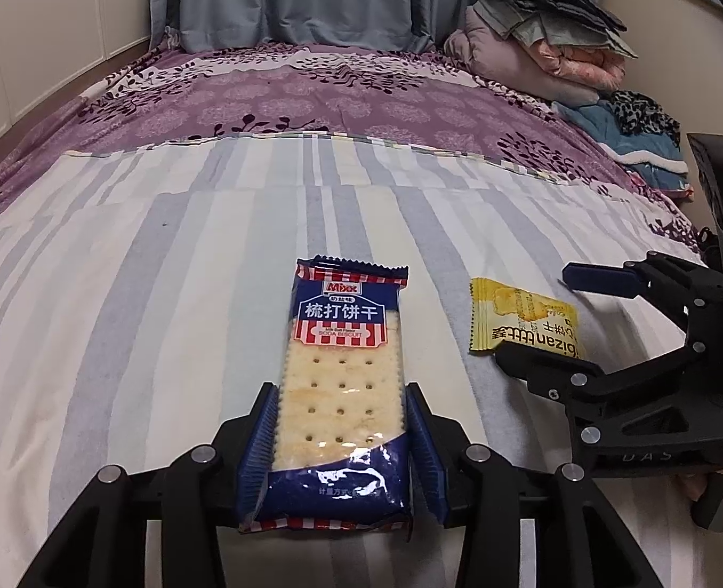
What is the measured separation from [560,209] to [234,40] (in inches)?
45.34

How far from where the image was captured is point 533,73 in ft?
2.826

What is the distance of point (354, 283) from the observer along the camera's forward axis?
146mm

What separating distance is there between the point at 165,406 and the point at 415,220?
19.6 centimetres

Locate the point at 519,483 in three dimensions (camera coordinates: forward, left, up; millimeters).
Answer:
(67, -42, -48)

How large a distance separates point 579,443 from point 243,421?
0.370 ft

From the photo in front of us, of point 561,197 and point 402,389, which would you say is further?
point 561,197

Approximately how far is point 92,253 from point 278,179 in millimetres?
212

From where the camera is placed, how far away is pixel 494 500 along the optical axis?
0.058m

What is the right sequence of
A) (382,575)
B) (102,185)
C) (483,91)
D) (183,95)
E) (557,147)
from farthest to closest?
(483,91) → (557,147) → (183,95) → (102,185) → (382,575)

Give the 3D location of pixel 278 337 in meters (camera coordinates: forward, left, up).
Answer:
(0.147, 0.038, -0.020)

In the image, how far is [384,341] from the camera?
127mm

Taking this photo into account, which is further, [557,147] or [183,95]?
[557,147]

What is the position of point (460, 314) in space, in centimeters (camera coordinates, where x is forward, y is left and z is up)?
(17.0, -5.3, -1.1)

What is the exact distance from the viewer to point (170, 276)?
0.541 feet

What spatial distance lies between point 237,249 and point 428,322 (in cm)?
11.8

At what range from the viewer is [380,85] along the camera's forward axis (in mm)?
660

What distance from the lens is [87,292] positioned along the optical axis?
5.79 inches

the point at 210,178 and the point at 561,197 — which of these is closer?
the point at 210,178

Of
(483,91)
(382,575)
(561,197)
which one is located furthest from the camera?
(483,91)

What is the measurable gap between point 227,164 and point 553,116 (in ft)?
3.406

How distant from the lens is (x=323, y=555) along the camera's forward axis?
0.278 ft

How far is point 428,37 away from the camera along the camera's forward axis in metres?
0.962
